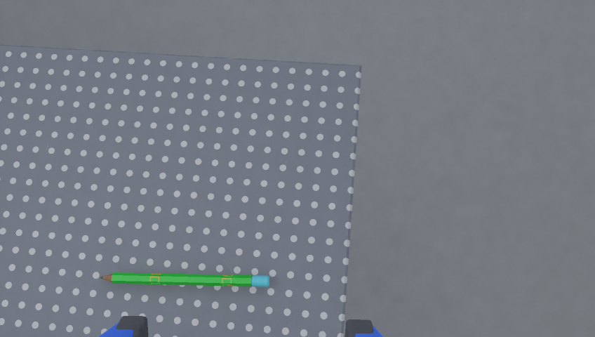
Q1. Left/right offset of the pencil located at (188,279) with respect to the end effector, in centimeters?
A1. Left: 7.0cm

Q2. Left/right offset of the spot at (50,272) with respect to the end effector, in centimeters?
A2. Left: 18.6cm

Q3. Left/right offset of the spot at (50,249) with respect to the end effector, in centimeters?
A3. Left: 18.7cm

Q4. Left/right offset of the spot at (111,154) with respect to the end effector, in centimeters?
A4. Left: 14.2cm

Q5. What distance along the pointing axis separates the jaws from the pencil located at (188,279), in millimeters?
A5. About 251mm

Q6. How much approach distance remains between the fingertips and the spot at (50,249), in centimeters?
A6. About 27.8cm

